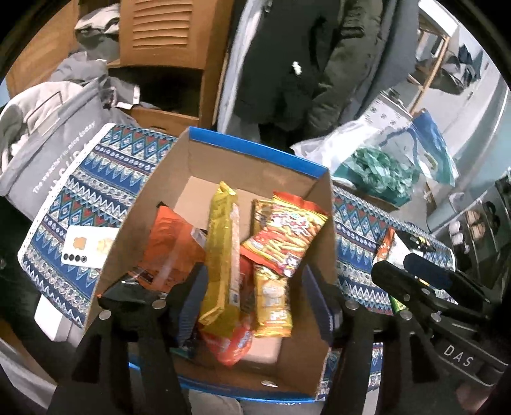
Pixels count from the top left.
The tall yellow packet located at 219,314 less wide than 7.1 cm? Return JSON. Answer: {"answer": true}
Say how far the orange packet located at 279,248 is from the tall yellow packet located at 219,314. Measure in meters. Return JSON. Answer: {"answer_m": 0.103}
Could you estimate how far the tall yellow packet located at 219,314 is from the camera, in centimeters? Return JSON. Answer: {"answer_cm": 17.3}
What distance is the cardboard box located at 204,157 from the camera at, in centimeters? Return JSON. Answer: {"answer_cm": 31.4}
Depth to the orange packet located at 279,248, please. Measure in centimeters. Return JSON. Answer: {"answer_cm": 22.8}
